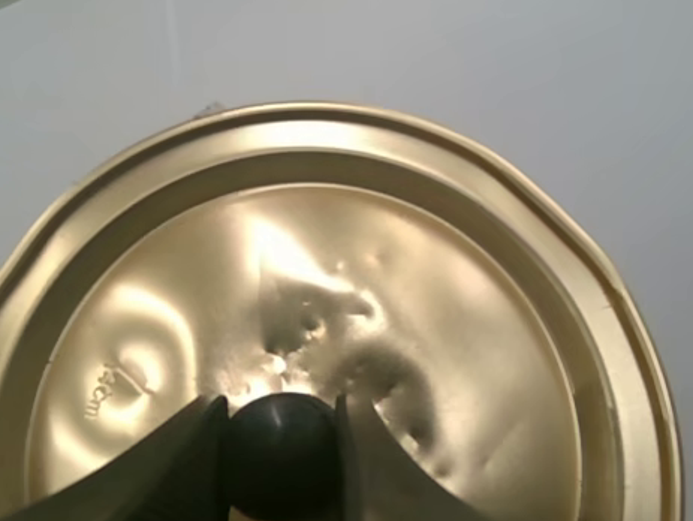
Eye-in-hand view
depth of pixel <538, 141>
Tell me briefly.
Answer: The scene depth at pixel <538, 141> is 38.5 centimeters.
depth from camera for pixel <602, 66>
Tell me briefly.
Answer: The photo places pixel <602, 66> at a depth of 39.0 centimeters.
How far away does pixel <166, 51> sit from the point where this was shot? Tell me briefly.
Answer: Along the camera's viewing axis, pixel <166, 51> is 41.4 centimeters out.
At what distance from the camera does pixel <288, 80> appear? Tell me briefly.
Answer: Pixel <288, 80> lies at roughly 40.5 centimeters from the camera.
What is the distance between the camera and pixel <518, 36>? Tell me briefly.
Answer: The depth of pixel <518, 36> is 39.8 centimeters.
